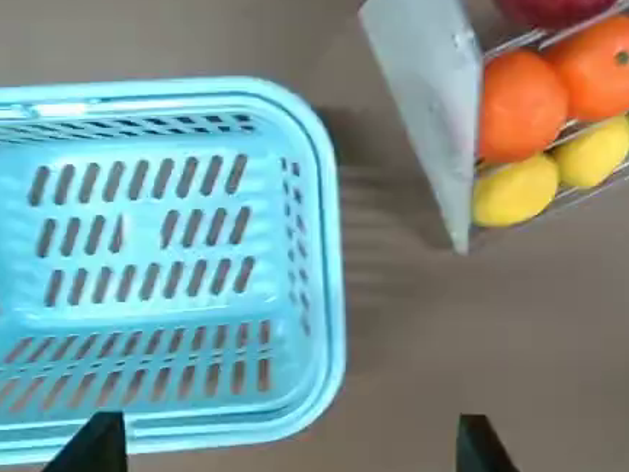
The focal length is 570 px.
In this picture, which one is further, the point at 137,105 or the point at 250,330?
the point at 250,330

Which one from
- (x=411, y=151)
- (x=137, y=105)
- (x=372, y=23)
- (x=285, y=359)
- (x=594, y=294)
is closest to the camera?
(x=137, y=105)

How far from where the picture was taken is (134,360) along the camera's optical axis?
456 millimetres

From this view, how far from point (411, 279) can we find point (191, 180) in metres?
0.228

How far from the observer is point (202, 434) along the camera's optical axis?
367 mm

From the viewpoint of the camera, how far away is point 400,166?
1.722 feet

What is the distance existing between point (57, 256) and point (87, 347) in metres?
0.094

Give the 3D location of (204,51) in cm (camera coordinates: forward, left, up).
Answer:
(49.6, 9.6, 16.2)

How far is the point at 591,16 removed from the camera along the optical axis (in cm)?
28.0

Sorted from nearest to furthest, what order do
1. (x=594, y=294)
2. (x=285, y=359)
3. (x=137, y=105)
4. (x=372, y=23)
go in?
(x=137, y=105), (x=285, y=359), (x=372, y=23), (x=594, y=294)

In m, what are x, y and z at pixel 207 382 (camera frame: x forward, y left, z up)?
(0.421, 0.080, -0.110)

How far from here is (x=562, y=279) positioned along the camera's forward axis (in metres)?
0.554

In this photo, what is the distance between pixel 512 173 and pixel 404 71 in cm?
12.5

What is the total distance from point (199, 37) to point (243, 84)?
194 mm

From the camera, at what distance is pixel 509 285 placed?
1.808 feet

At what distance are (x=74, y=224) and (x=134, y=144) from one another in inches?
3.60

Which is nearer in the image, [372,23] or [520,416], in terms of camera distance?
[372,23]

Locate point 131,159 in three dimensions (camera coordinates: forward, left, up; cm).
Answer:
(50.7, 16.3, 6.9)

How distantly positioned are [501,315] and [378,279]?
0.430 ft

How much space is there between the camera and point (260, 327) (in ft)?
1.653

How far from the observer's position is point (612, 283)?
1.832 ft

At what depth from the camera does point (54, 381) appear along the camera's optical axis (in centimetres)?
42.8

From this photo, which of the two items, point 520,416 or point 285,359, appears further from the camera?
point 520,416
